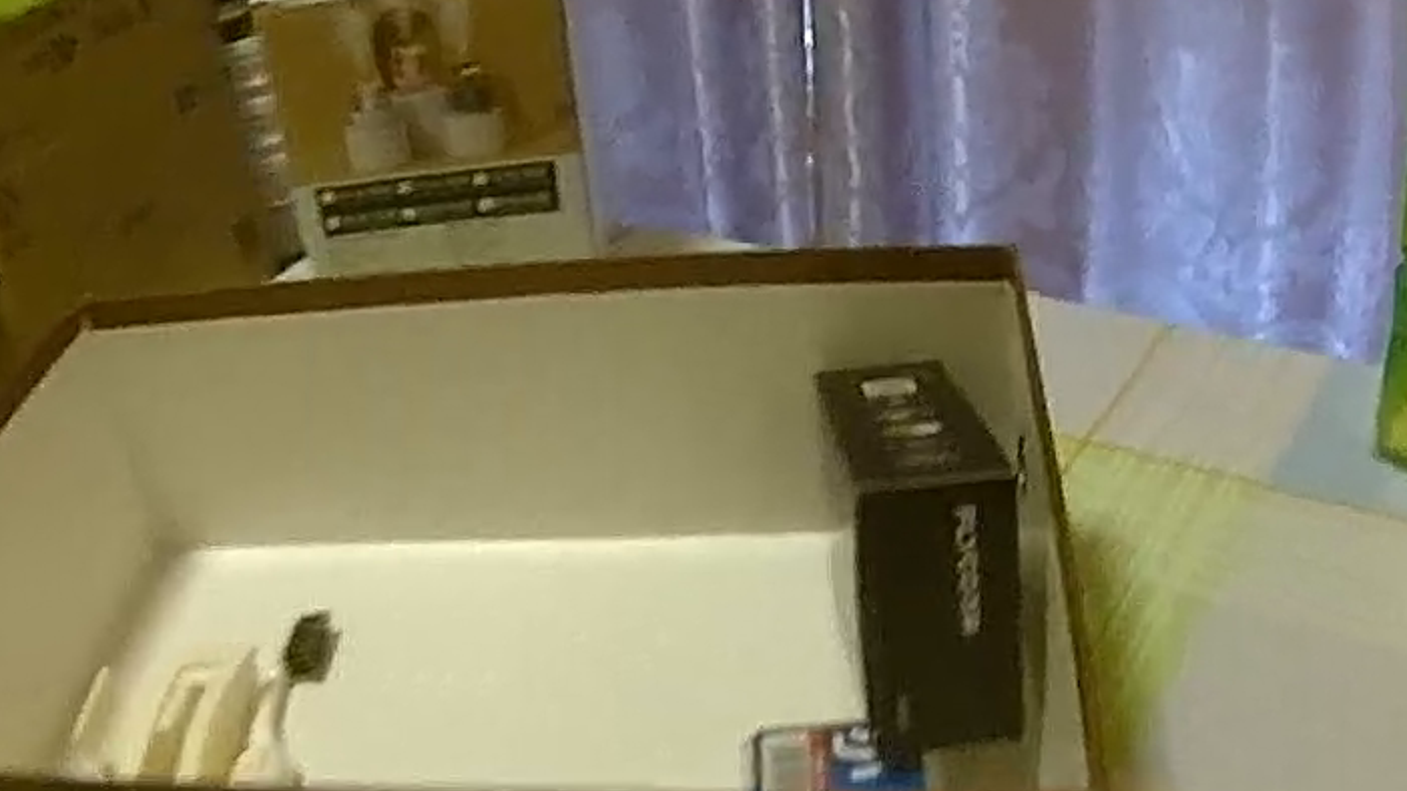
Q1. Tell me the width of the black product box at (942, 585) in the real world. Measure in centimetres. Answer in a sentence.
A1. A gripper closing on the black product box at (942, 585) needs an opening of about 4.3 cm.

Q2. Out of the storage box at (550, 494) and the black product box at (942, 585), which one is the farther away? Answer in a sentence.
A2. Of the two, the storage box at (550, 494) and the black product box at (942, 585), the farther is the storage box.

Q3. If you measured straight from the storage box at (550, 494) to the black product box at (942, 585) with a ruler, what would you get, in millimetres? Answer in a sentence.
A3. The real-world distance between the storage box at (550, 494) and the black product box at (942, 585) is approximately 199 mm.

